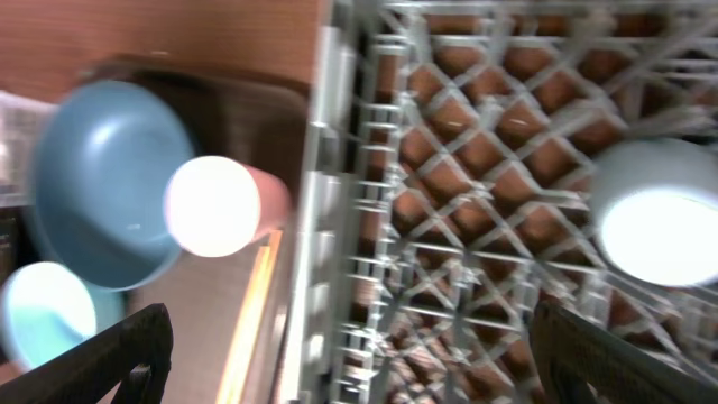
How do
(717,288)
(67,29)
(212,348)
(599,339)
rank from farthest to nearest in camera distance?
(67,29)
(212,348)
(717,288)
(599,339)

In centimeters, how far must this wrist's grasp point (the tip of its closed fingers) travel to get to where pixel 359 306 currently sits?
24.5

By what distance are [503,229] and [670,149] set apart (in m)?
0.120

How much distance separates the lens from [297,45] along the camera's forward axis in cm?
35.0

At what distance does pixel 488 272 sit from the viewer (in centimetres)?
29.7

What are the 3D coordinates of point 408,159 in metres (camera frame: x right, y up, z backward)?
(0.047, 0.036, -0.323)

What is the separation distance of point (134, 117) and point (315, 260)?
27.6 centimetres

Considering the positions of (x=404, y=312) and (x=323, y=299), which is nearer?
(x=323, y=299)

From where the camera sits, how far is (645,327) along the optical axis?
26.5cm

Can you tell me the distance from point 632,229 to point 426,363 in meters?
0.190

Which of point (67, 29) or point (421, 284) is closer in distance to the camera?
point (421, 284)

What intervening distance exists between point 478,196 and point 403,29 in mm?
155

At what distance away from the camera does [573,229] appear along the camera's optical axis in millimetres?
273

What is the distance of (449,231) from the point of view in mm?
301

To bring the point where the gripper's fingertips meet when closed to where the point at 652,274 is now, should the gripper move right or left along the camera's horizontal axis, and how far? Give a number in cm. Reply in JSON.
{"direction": "right", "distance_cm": 16.0}

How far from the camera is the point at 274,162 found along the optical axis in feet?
1.166

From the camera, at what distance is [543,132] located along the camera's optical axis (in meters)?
0.289

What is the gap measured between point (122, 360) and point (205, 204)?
0.723ft

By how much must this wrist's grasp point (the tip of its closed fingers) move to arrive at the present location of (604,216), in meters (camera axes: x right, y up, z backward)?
(0.147, 0.025, -0.118)

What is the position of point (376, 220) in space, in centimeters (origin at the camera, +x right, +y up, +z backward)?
(1.9, -1.8, -32.9)

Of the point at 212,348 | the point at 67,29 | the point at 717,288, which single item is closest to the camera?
the point at 717,288

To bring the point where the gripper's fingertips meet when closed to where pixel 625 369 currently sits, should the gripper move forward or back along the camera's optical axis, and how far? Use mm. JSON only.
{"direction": "back", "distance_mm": 29}

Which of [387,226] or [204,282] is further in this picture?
[204,282]

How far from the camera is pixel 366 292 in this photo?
32.8cm

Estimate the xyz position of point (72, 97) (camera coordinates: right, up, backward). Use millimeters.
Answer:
(-281, 102, -358)

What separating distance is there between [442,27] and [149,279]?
34.4 centimetres

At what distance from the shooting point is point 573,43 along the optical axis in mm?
276
